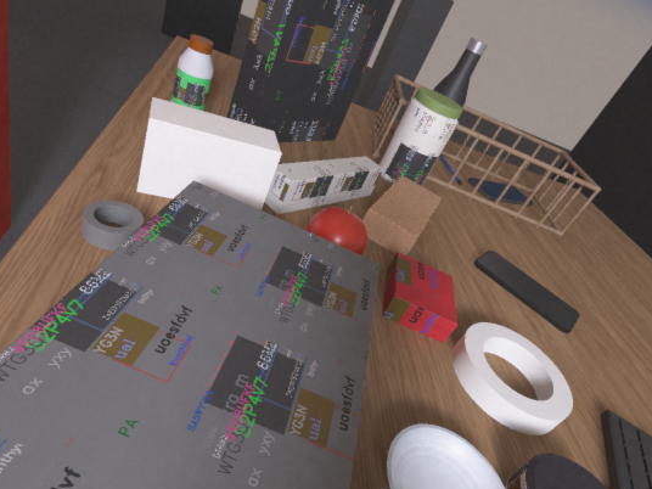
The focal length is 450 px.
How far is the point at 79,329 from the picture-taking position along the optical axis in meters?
0.25

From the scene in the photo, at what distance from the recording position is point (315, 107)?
71.6 cm

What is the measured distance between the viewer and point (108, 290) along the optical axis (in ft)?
0.91

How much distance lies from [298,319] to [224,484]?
0.13 meters

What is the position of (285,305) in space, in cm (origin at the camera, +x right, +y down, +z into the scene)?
(-3.0, 4.5, 32.9)

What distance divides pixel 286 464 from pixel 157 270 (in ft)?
0.51

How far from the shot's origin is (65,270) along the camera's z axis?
0.35 meters

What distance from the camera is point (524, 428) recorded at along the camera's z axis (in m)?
0.40

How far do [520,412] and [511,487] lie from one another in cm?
7.4

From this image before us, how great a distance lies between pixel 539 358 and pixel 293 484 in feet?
1.10

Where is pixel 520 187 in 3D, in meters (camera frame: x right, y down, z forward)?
(0.435, -0.126, 1.022)

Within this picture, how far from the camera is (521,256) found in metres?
0.72

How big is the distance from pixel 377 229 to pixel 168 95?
38.5cm

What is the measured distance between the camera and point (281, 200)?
527 millimetres

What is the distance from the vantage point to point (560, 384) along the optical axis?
0.44 m

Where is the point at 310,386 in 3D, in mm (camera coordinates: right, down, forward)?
(-10, 89, 279)

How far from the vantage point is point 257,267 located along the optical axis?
1.155 ft
